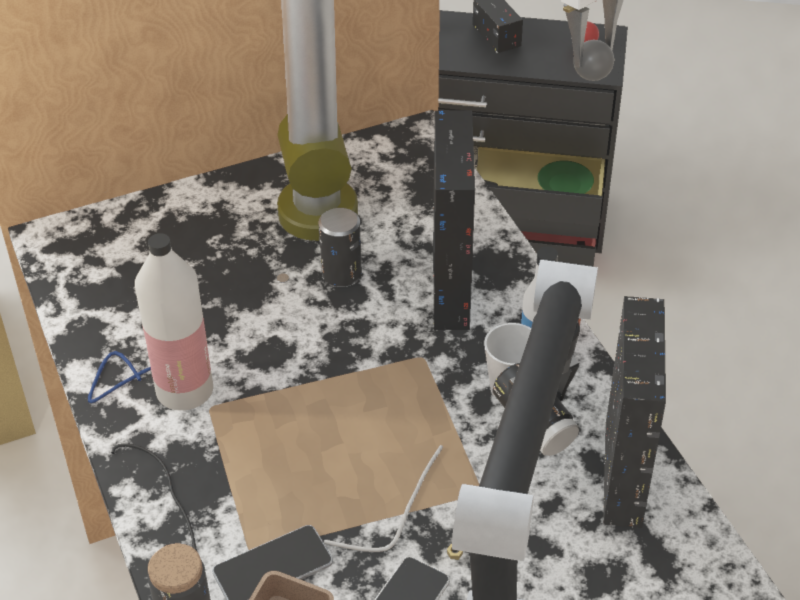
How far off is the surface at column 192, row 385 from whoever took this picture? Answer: 2.16m.
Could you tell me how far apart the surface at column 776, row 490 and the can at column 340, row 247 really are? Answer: They're about 1.41m apart.
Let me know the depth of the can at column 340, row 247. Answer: Close to 2.30m.
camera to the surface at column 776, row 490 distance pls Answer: About 3.23m from the camera.
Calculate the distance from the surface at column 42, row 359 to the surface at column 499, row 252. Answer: Just about 0.91m.
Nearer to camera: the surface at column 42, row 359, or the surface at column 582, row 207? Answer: The surface at column 42, row 359, by the look of it.
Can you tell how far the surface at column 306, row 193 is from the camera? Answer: The depth is 2.38m.
